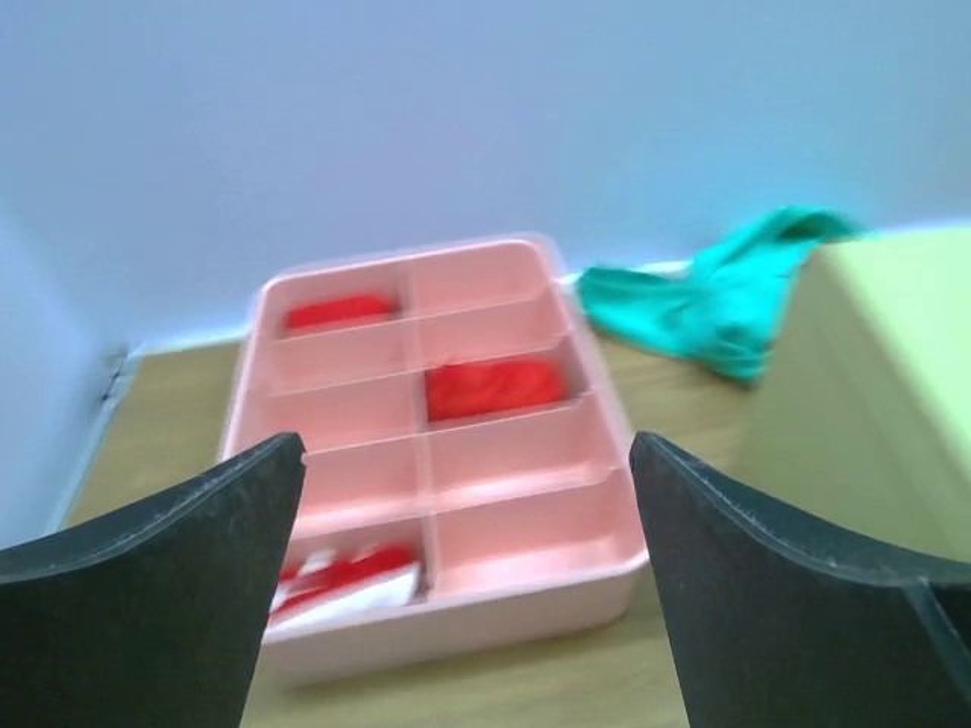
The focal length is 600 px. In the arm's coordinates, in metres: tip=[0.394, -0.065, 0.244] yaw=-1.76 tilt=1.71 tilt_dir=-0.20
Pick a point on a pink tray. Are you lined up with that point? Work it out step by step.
Pink tray: pixel (513, 504)
Going straight down, the gripper lands: below the image
Offset right in the image ≈ 0.006 m
Offset up in the image ≈ 0.108 m
Image right, in the arm's axes = (cos(yaw), sin(yaw)) = (cos(-1.76), sin(-1.76)) = (-0.188, -0.982)
Image up, in the arm's axes = (-sin(yaw), cos(yaw)) = (0.982, -0.188)
Move = offset right · image right + offset up · image up = 0.006 · (-0.188, -0.982) + 0.108 · (0.982, -0.188) = (0.105, -0.026) m
New position = tip + move = (0.394, -0.065) + (0.105, -0.026) = (0.499, -0.091) m
Length of the move = √(0.105² + (-0.026)²) = 0.108 m
Lined up (within 0.02 m)? 0.108 ≥ 0.02, so no
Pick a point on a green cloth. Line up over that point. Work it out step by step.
Green cloth: pixel (716, 314)
Going straight down, the gripper lands: below the image
Offset right in the image ≈ 0.166 m
Offset up in the image ≈ 0.270 m
Image right, in the arm's axes = (cos(yaw), sin(yaw)) = (cos(-1.76), sin(-1.76)) = (-0.188, -0.982)
Image up, in the arm's axes = (-sin(yaw), cos(yaw)) = (0.982, -0.188)
Move = offset right · image right + offset up · image up = 0.166 · (-0.188, -0.982) + 0.270 · (0.982, -0.188) = (0.234, -0.214) m
New position = tip + move = (0.394, -0.065) + (0.234, -0.214) = (0.628, -0.279) m
Length of the move = √(0.234² + (-0.214)²) = 0.317 m
Lined up before moving (within 0.02 m)? 0.317 ≥ 0.02, so no
